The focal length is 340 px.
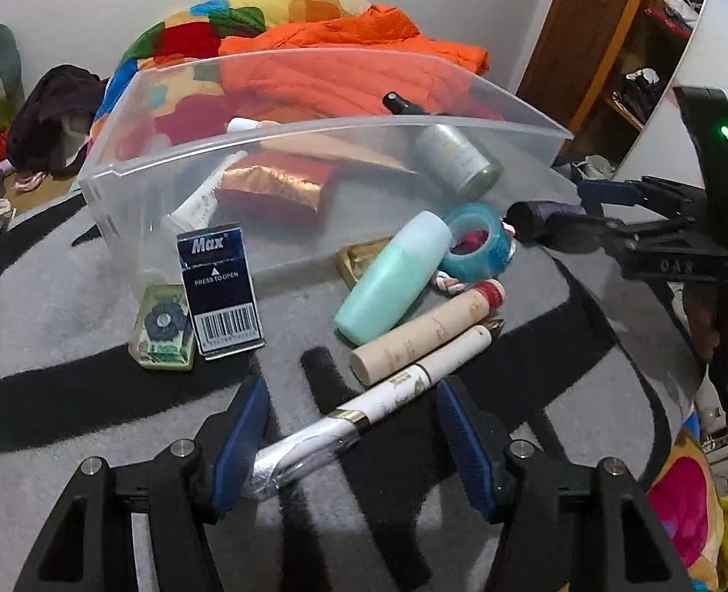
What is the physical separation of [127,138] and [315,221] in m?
0.105

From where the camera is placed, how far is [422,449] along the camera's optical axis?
116 millimetres

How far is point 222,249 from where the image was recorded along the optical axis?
120 millimetres

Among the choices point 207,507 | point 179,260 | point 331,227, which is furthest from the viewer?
point 331,227

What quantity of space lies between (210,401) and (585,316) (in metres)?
0.207

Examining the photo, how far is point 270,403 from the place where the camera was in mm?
120

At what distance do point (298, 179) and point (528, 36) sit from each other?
261.1 cm

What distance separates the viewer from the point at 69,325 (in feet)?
0.378

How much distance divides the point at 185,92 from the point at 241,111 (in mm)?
49

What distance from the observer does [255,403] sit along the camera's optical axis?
0.101 metres

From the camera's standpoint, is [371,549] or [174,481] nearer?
[174,481]

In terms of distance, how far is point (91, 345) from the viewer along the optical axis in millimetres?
115

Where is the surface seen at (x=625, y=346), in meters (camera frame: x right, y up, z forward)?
(0.170, -0.032, 0.165)

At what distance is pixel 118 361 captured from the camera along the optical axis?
11.5 centimetres

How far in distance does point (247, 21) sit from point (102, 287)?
2.610 ft

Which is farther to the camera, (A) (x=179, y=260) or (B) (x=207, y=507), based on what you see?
(A) (x=179, y=260)

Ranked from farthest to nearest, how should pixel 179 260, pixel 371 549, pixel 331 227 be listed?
1. pixel 331 227
2. pixel 179 260
3. pixel 371 549

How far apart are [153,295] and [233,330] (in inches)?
1.59

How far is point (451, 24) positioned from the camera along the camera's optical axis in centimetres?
145.8

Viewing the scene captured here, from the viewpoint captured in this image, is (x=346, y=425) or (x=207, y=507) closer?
(x=207, y=507)

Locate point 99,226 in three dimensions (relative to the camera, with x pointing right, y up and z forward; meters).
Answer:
(-0.094, 0.025, 0.090)

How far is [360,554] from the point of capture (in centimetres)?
8.9

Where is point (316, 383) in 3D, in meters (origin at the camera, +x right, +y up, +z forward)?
(-0.018, -0.034, 0.128)
